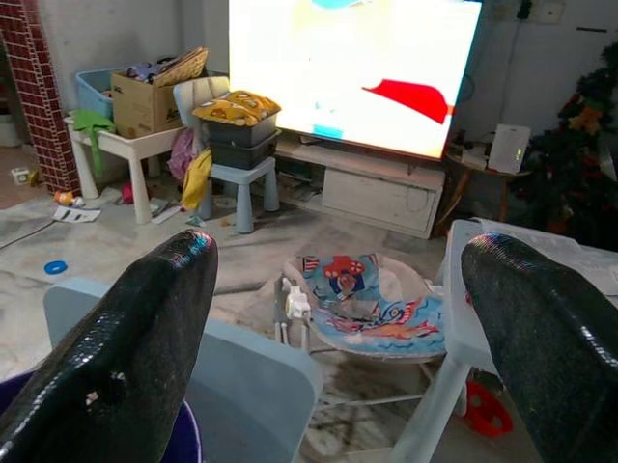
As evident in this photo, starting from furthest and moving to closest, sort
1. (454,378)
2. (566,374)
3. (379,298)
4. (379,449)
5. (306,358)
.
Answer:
(379,298) → (379,449) → (454,378) → (306,358) → (566,374)

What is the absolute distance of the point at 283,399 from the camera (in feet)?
1.395

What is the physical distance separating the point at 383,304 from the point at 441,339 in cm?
36.2

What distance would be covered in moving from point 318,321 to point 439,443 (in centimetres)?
47.4

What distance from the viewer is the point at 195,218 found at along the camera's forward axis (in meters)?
1.875

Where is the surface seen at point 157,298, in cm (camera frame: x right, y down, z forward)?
(-2.6, 1.3, 6.8)

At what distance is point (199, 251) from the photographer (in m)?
0.090

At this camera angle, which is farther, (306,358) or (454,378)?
(454,378)

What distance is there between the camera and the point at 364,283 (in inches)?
51.27

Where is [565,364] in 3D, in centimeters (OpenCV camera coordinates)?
(4.3, 2.3, 6.5)

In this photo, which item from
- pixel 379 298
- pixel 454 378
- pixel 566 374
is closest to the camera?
pixel 566 374

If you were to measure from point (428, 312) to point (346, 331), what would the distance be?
254mm

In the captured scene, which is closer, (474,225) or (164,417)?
(164,417)

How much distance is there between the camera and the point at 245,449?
0.461m

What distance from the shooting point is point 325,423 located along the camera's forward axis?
1.027 meters

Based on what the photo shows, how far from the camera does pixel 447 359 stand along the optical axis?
0.758 metres

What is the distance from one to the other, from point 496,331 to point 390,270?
3.972ft

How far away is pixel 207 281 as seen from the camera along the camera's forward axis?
3.78 inches

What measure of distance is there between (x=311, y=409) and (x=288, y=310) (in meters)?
0.573

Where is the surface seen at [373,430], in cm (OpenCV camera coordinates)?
(16.9, 53.8, 101.9)

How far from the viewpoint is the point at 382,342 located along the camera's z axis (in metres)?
0.825

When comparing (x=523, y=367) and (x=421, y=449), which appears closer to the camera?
(x=523, y=367)

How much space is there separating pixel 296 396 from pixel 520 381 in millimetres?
377
